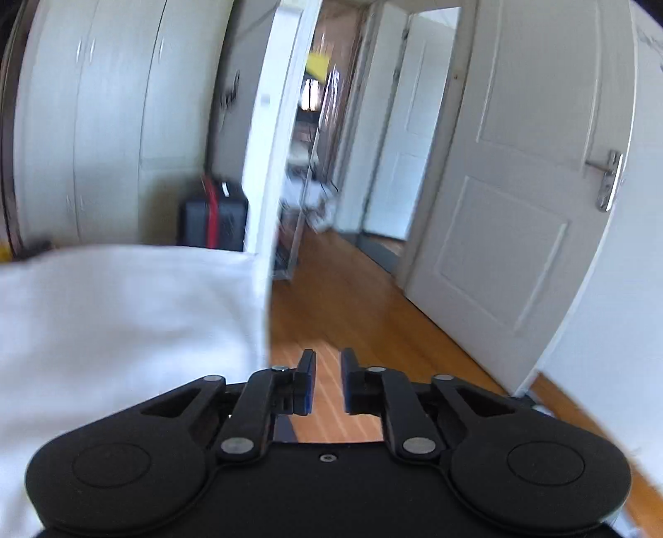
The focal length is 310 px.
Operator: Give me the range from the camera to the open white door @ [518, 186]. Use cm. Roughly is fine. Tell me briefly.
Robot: The distance from the camera to the open white door @ [518, 186] is 107 cm.
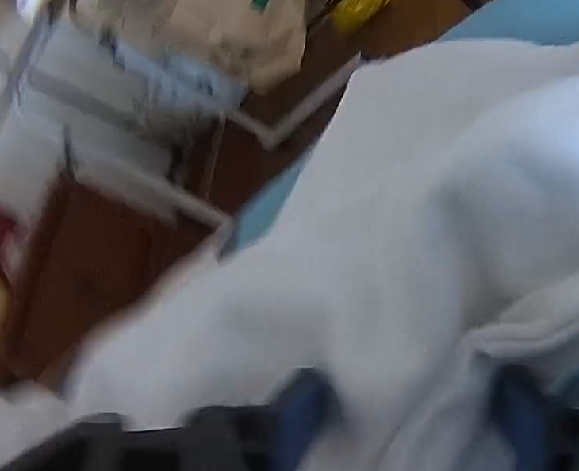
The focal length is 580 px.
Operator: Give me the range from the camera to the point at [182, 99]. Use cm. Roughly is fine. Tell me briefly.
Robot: The distance from the camera to the point at [182, 99] is 153 cm.
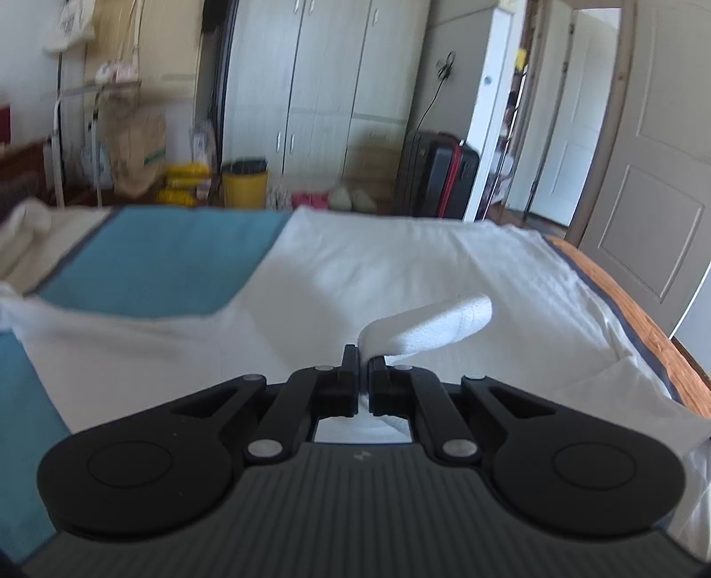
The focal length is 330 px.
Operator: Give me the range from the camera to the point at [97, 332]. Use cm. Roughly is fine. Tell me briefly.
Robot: The distance from the camera to the point at [97, 332] is 25 cm.
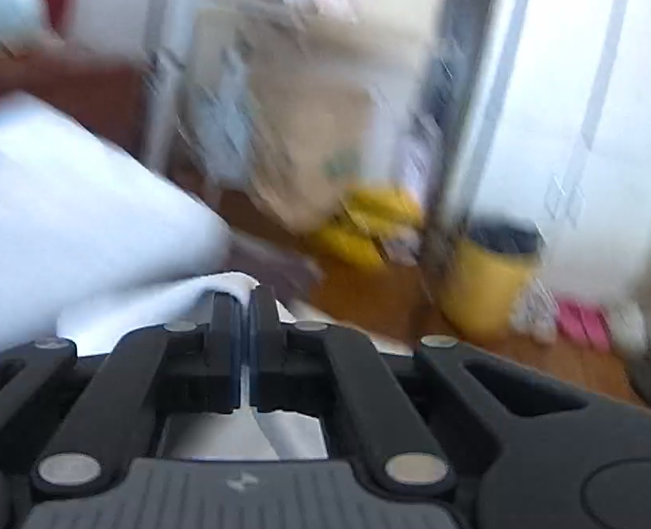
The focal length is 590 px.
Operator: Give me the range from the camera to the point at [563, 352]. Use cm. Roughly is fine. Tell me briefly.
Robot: The distance from the camera to the point at [563, 352] is 157 cm.
